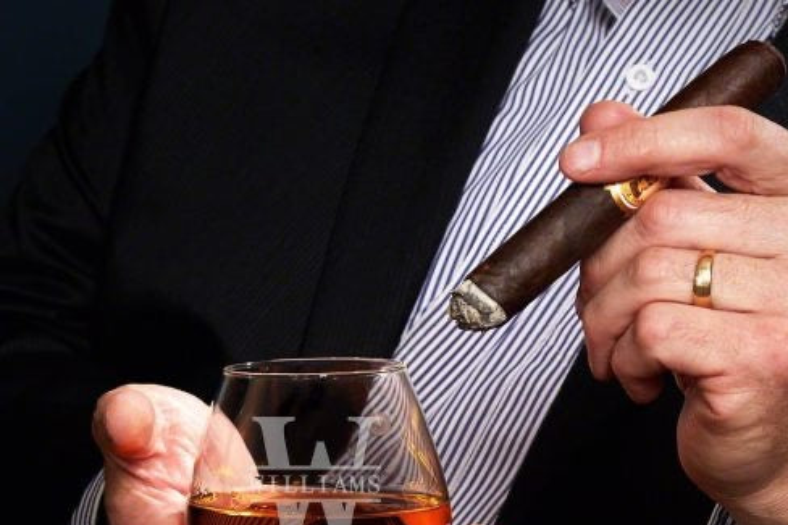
The photo places the surface at (171, 47) at a depth of 115 cm.
When the surface at (315, 107) and the surface at (750, 251) are compared by distance to the camera, the closer is the surface at (750, 251).
Straight-line distance, the cigar at (598, 202) to the surface at (16, 511): 40 cm.
Measured point to point, the surface at (315, 107) and the gold wedding ring at (703, 280) are 40 cm apart.
The depth offset of the surface at (16, 511) relative to the cigar at (598, 202) is 29 cm.
The surface at (750, 251) lies at a distance from the surface at (171, 47) of about 47 cm.
From where the picture was taken, the gold wedding ring is about 77 cm away.
